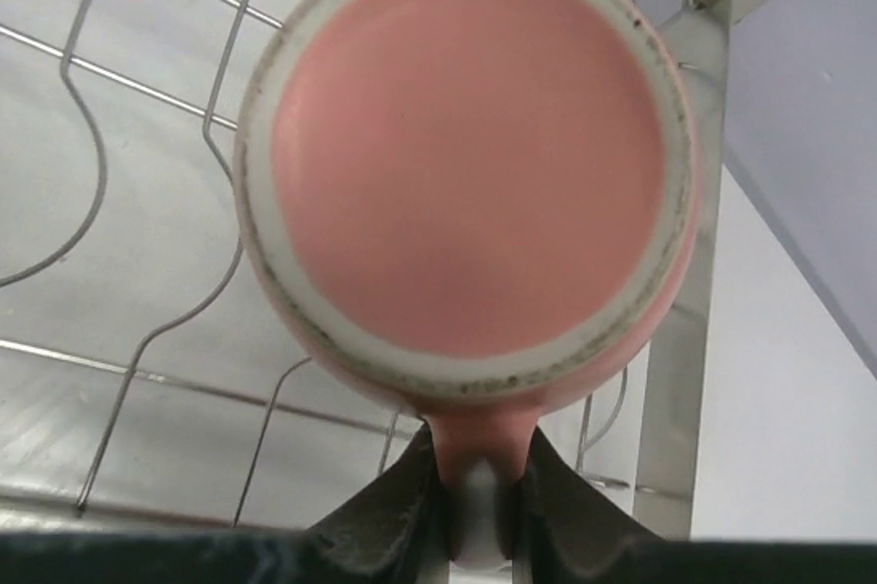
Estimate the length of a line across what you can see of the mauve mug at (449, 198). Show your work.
Real span ≈ 6.0 cm
Opposite edges: (306, 346), (635, 9)
Span in pixels = √((635 - 306)² + (346 - 9)²) = 471 px
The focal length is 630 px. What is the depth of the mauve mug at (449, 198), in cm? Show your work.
Distance from the camera = focal length × real span / span in pixels = 630 × 6.0 / 471 = 8.0 cm
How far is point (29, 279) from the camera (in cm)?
19.8
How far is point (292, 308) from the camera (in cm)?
7.8
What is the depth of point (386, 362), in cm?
7.8
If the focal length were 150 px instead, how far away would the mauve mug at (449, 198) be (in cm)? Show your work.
Distance from the camera = focal length × real span / span in pixels = 150 × 6.0 / 471 = 1.9 cm
